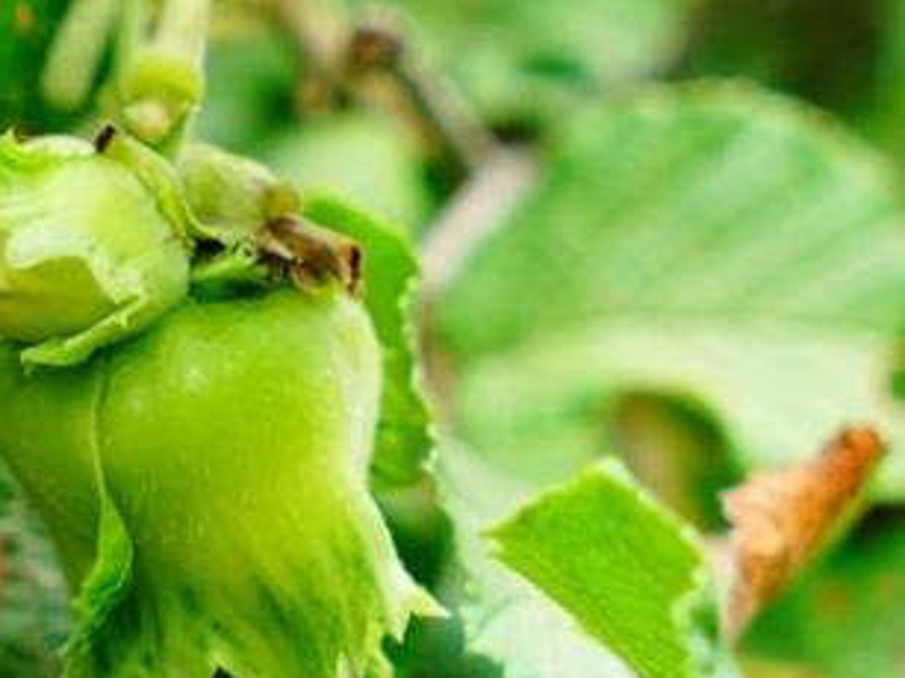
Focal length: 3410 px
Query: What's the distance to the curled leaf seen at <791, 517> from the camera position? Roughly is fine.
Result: approximately 26 centimetres
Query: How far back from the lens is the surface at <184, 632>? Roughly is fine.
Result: approximately 23 centimetres
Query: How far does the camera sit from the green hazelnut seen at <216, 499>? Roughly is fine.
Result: approximately 22 centimetres
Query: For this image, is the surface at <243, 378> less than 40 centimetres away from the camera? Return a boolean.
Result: true
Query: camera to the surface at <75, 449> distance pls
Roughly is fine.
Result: approximately 22 centimetres
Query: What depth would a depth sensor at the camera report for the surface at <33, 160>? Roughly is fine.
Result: approximately 22 centimetres
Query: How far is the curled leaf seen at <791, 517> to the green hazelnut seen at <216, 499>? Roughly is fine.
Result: approximately 6 centimetres
